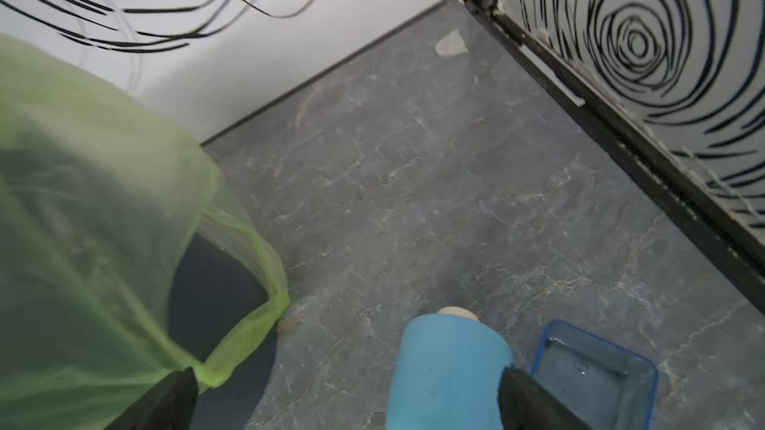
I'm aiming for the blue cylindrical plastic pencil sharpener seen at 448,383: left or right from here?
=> right
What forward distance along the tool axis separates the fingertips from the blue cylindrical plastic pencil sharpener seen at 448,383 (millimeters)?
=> 29 mm
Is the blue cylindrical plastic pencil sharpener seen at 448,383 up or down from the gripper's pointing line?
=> down
